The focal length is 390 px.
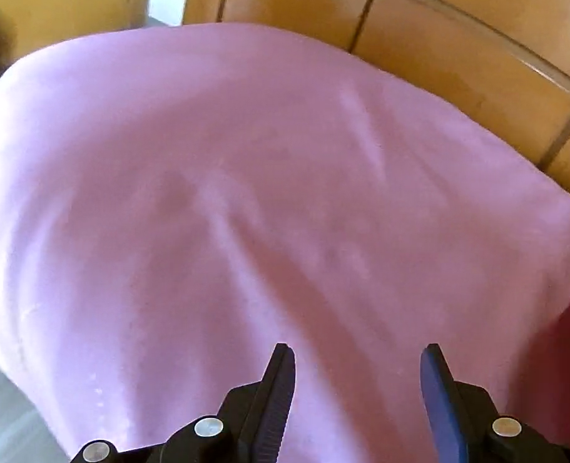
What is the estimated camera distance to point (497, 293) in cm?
27.3

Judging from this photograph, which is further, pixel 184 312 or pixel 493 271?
pixel 493 271

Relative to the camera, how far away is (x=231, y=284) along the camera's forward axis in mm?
231

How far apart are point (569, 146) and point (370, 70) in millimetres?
315

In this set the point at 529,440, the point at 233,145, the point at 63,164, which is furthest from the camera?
the point at 233,145

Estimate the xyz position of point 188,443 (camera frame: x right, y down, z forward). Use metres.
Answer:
(-0.022, 0.044, 0.071)

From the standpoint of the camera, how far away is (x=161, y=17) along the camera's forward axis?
172.2cm

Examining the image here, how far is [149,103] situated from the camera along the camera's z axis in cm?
34.4

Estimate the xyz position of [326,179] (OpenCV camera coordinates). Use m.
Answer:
(0.034, -0.043, 0.321)

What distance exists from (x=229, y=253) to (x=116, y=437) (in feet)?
0.438

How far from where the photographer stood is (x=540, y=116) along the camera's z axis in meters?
0.454

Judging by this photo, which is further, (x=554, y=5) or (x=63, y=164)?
(x=554, y=5)

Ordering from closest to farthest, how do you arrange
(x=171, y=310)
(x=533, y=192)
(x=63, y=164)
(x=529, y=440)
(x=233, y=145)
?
(x=529, y=440) → (x=171, y=310) → (x=63, y=164) → (x=233, y=145) → (x=533, y=192)

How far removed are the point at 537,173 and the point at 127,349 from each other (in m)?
0.501

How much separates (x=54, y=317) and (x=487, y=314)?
29.5cm

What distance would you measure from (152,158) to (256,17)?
58.5 centimetres

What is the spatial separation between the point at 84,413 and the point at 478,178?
1.357ft

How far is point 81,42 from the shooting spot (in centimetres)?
41.8

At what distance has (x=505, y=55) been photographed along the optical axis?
0.448 metres

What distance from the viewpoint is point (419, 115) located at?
17.34 inches

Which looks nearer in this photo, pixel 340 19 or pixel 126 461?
pixel 126 461

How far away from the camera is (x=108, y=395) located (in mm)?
170

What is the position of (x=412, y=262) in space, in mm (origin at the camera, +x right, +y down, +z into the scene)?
(95, 23, 279)
